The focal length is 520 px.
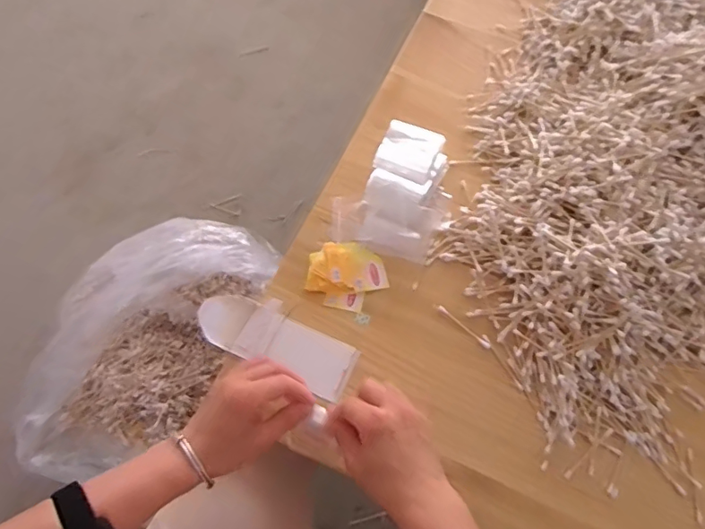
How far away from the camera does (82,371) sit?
87.3 centimetres

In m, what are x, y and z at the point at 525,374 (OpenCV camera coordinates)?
(0.179, 0.114, 0.540)

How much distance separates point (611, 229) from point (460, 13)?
0.385m

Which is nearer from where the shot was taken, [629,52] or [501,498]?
[501,498]

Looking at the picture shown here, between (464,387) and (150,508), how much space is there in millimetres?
309

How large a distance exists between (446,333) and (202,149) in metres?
0.795

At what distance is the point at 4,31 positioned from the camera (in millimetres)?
1226

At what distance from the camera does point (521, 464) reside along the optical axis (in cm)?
50.3

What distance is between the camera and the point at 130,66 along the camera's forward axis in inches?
49.09

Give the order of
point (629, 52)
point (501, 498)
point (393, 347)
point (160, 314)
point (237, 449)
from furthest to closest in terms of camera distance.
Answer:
1. point (160, 314)
2. point (629, 52)
3. point (393, 347)
4. point (501, 498)
5. point (237, 449)

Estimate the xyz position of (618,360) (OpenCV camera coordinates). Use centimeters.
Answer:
(26.8, 9.7, 52.6)

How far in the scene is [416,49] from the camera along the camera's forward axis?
0.698m

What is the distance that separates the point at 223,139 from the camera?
115.7cm

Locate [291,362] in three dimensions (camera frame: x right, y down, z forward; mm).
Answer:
(-64, 103, 548)

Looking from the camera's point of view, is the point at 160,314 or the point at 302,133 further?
the point at 302,133

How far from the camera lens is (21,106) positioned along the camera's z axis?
1.203 meters

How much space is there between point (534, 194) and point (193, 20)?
106.9cm

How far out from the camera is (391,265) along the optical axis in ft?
1.911

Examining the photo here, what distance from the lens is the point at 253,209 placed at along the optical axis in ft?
3.714

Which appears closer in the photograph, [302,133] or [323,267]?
[323,267]

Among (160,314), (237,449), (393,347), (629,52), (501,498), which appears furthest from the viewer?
(160,314)

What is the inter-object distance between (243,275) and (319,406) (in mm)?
524

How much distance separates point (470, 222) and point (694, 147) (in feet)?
0.859
